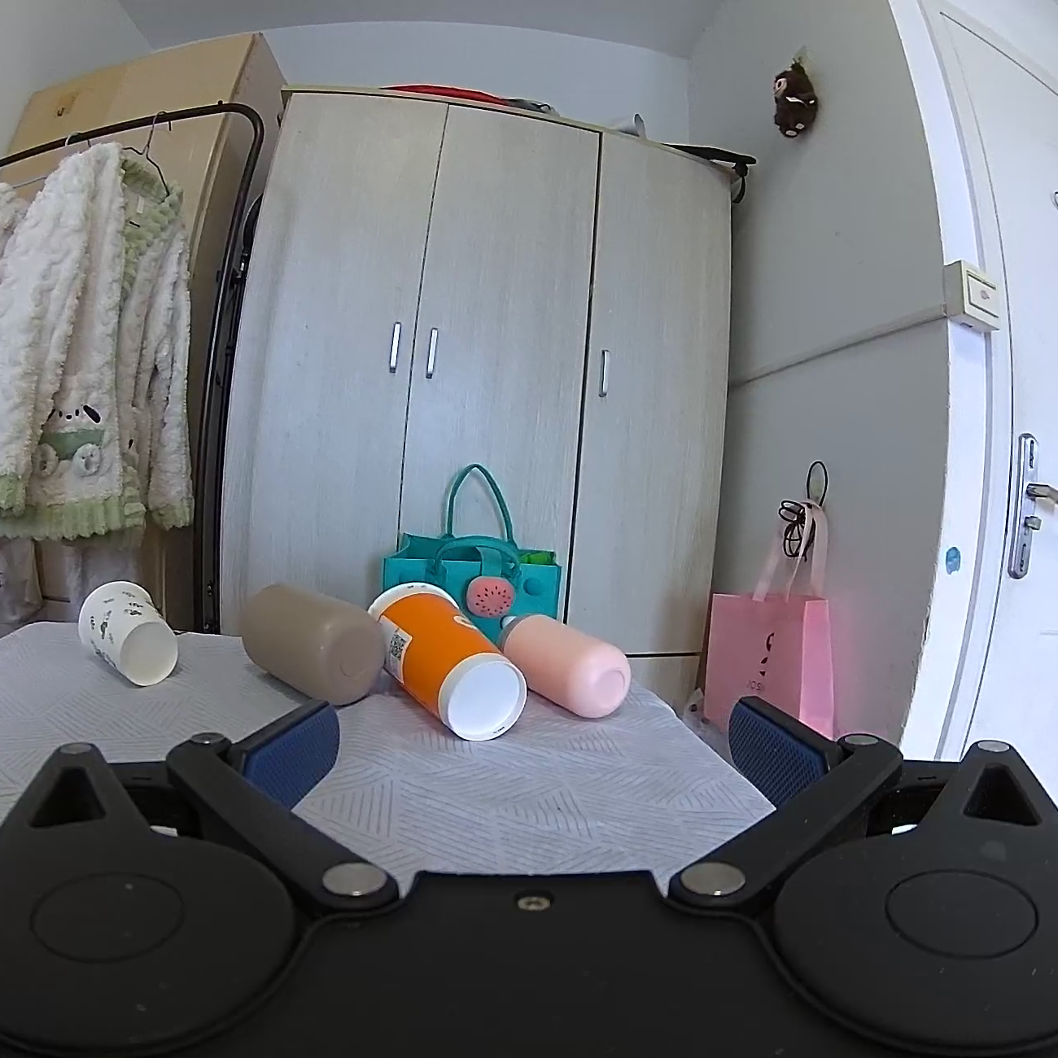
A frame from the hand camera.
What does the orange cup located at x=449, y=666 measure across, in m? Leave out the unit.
0.063
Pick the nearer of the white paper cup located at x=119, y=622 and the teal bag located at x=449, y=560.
white paper cup
